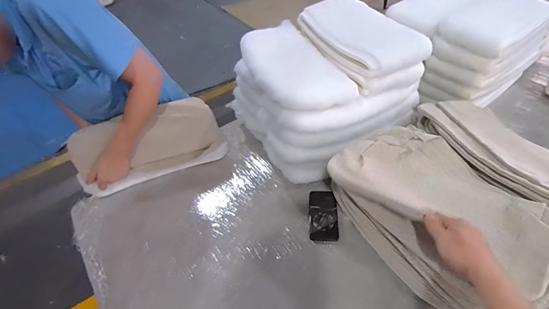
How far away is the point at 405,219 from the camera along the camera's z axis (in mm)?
656

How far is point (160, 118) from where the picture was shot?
3.194ft

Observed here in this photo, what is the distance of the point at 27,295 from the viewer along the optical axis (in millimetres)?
1549

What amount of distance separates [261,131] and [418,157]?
1.527ft

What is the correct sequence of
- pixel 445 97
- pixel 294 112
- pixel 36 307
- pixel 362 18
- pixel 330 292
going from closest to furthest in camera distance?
pixel 330 292 < pixel 294 112 < pixel 362 18 < pixel 445 97 < pixel 36 307

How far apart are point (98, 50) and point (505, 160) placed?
1.020 m

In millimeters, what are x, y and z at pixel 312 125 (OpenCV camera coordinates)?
(102, -79, 836)

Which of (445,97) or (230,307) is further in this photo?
(445,97)

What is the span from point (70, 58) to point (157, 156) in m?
0.368

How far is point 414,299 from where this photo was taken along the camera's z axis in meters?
0.717

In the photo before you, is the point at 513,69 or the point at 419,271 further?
the point at 513,69

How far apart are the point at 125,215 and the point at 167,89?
411 millimetres

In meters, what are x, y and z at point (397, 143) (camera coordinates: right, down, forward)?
(0.315, -0.029, 0.794)

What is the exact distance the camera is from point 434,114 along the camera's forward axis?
84.0 cm

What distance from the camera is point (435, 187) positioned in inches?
27.91

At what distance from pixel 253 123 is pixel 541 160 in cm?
79.4

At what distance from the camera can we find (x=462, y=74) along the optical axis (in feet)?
3.240

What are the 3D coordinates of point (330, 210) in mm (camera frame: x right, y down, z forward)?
(165, 165, 912)

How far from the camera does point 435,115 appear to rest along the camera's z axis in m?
0.838

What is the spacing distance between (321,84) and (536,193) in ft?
1.760

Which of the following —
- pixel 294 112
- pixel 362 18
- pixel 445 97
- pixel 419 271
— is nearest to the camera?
pixel 419 271

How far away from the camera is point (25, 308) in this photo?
1.511 metres

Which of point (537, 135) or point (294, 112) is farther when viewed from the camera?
point (537, 135)
